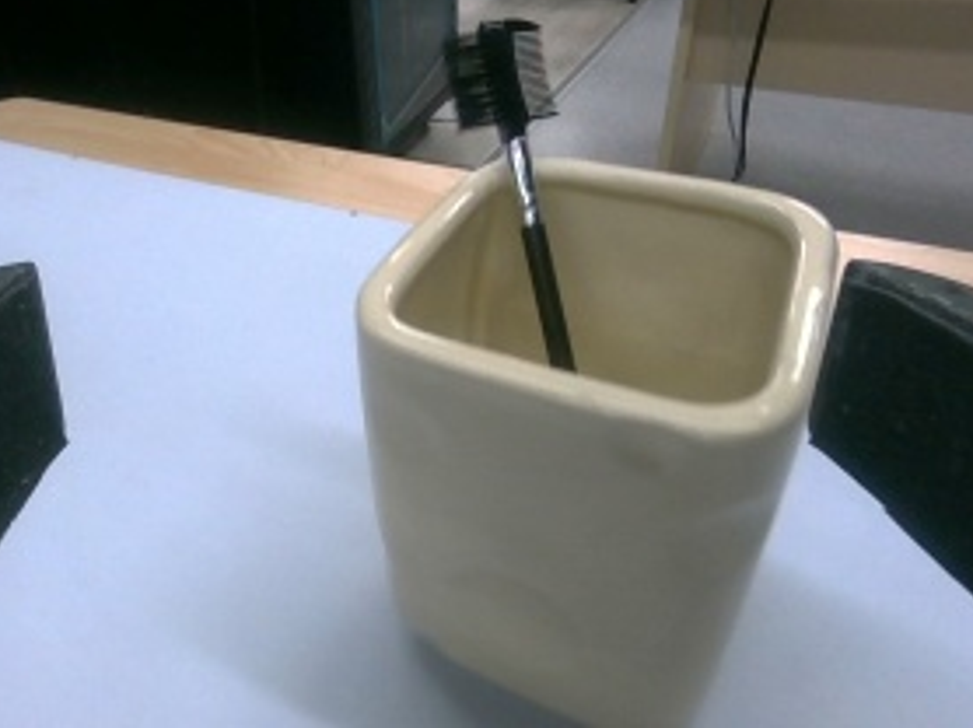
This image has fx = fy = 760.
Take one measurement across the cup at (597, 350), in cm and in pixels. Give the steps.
Actual span ≈ 12.9 cm
Edge pixels: (456, 659), (677, 176)
Apparent span = √((677 − 456)² + (659 − 176)²) = 531 px
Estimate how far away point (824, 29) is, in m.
1.262
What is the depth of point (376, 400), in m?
0.149
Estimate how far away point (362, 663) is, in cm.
19.7
